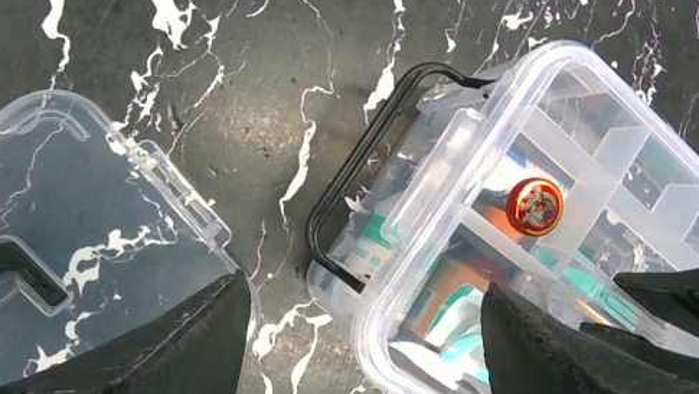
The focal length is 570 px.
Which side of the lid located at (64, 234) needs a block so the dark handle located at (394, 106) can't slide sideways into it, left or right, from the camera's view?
right

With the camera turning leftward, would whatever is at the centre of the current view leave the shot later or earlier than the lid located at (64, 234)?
earlier

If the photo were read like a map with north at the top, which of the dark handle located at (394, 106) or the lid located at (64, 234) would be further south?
the lid

